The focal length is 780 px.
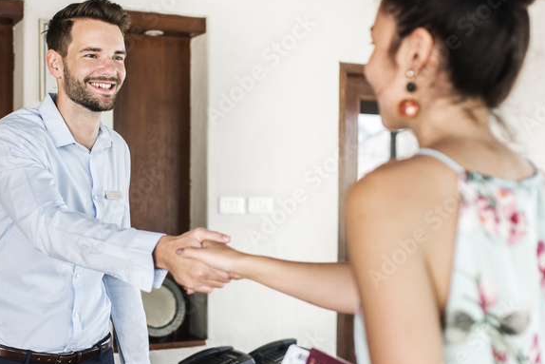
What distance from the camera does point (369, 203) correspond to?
885 mm

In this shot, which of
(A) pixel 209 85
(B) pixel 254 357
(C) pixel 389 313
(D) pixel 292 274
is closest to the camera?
(C) pixel 389 313

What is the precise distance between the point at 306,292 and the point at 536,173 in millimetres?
465

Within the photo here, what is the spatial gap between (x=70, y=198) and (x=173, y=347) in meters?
1.86

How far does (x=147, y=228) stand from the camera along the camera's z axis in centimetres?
395

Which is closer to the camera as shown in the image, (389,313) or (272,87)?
(389,313)

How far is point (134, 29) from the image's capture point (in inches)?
151

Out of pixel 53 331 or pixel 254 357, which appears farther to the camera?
pixel 254 357

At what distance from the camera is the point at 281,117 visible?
13.7ft

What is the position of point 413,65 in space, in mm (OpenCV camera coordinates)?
(172, -143, 986)

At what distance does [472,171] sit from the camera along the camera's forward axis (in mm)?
939

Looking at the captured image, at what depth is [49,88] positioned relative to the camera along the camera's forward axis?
11.3ft

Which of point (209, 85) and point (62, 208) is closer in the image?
point (62, 208)

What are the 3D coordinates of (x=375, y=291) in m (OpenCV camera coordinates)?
(0.11, 0.12, 0.86)

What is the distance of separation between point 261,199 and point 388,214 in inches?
126

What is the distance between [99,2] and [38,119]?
406 millimetres

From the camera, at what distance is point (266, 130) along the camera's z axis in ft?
13.5

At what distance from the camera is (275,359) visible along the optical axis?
10.4 feet

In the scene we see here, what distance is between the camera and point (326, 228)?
4308 millimetres

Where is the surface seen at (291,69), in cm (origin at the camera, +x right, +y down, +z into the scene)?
(9, -59, 421)

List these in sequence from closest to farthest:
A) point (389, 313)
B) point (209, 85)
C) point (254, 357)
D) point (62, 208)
point (389, 313) → point (62, 208) → point (254, 357) → point (209, 85)

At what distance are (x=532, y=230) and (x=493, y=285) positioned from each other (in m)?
0.10

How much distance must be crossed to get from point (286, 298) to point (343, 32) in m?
1.49
